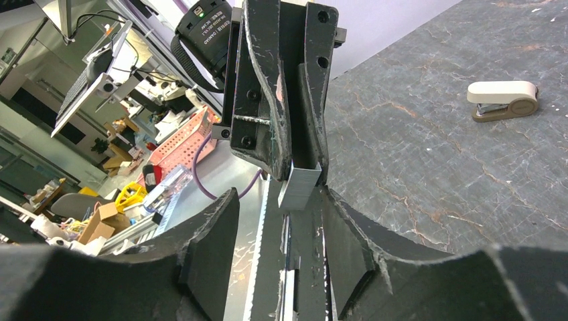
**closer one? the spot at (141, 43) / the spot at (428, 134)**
the spot at (428, 134)

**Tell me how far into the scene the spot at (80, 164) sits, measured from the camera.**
478.0 centimetres

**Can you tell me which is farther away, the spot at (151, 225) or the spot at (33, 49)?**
the spot at (33, 49)

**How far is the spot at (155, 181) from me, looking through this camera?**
87.7 centimetres

